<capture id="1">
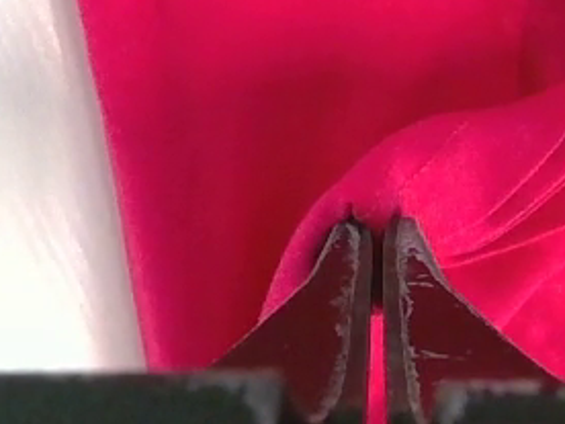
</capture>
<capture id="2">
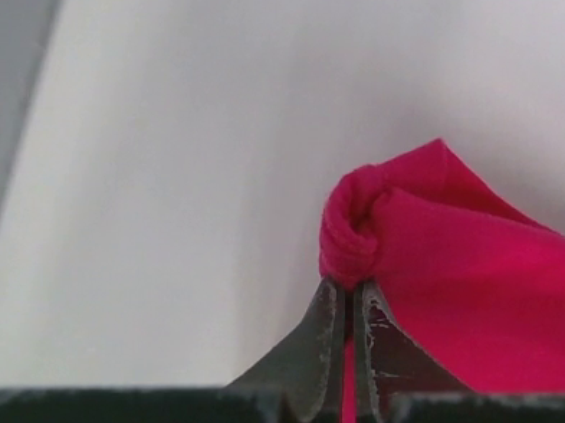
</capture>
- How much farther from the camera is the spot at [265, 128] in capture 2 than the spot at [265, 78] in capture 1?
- 3.3 cm
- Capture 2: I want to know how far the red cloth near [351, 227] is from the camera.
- 14.7 cm
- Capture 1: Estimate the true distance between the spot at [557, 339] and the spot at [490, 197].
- 8.6 cm
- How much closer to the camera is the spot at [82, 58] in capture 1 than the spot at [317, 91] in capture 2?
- 3.1 cm
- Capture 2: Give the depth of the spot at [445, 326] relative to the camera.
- 16.6 cm
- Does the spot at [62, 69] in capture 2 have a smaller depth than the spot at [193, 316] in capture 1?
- no
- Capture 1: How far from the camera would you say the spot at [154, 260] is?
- 19.2 cm
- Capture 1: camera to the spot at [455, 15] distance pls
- 20.0 cm
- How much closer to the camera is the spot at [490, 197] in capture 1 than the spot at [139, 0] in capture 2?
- 7.4 cm
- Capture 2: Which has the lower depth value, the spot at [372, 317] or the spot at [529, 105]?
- the spot at [372, 317]
